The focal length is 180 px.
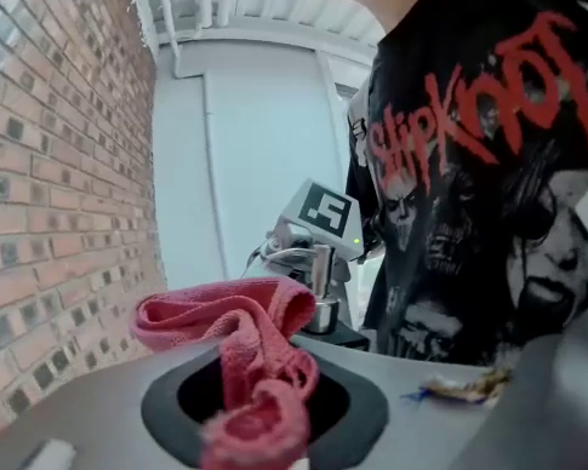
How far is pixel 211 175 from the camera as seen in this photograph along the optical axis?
3.486ft

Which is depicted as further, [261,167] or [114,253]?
[261,167]

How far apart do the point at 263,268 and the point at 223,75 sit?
1.565m

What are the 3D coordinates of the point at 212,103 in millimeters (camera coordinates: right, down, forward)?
(-535, -914, 1037)

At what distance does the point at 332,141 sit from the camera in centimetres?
136.4

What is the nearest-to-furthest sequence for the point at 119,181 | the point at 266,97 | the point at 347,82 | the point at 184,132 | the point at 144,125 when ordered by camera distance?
the point at 119,181 → the point at 144,125 → the point at 184,132 → the point at 266,97 → the point at 347,82

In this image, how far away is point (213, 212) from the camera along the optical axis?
1083 mm

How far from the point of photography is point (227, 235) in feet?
3.644

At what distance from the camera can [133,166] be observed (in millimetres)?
678

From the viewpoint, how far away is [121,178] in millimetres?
568

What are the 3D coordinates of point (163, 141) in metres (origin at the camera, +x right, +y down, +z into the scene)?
(-0.828, -0.621, 0.943)

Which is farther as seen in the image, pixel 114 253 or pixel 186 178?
pixel 186 178

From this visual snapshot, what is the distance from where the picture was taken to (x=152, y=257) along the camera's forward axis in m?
0.820

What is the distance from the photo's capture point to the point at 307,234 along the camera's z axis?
171 millimetres

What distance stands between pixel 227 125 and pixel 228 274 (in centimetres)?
99.9

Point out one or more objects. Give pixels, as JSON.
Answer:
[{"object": "pink cloth", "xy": [247, 360]}]

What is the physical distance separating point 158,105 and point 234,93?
1.774 ft

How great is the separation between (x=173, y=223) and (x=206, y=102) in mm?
860
